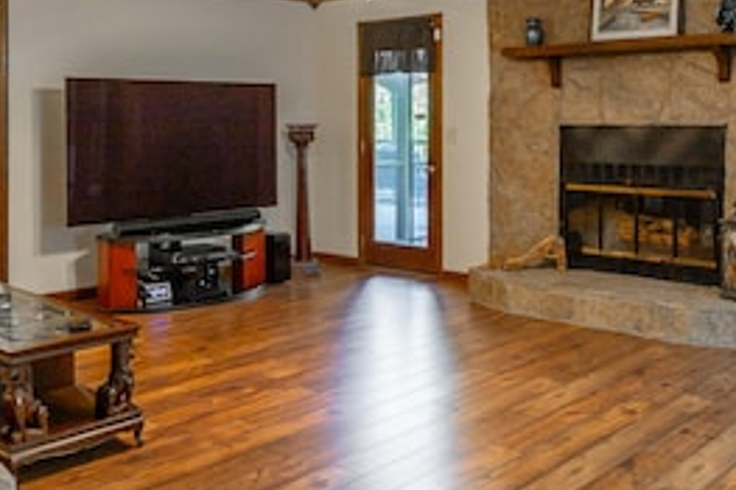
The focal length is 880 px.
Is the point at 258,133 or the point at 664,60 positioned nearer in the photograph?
the point at 664,60

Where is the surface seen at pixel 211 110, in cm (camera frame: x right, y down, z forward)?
(-119, -104, 667)

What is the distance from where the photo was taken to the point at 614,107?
5.97 metres

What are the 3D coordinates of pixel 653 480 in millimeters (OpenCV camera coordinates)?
(1026, 831, 3208)

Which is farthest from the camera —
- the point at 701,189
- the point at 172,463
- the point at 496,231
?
the point at 496,231

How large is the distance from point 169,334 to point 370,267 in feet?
8.38

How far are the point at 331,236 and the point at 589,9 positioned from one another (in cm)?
311

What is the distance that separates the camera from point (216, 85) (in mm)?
6653

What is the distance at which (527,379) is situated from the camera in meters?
4.40

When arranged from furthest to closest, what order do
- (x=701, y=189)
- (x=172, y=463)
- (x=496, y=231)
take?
(x=496, y=231), (x=701, y=189), (x=172, y=463)

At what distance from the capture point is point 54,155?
6.28 metres

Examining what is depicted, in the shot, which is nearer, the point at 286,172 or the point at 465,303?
the point at 465,303

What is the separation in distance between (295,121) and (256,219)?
1241mm

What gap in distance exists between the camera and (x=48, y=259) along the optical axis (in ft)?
20.8

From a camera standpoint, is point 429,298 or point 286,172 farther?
point 286,172

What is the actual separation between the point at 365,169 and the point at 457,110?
3.64 feet

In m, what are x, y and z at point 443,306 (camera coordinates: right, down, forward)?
(0.53, 0.41, 6.10)

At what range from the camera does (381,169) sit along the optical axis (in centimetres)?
752

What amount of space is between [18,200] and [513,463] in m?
4.20

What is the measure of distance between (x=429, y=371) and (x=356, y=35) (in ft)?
12.6

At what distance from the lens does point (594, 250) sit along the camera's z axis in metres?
6.24

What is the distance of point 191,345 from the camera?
5.11 meters

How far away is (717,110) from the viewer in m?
5.46
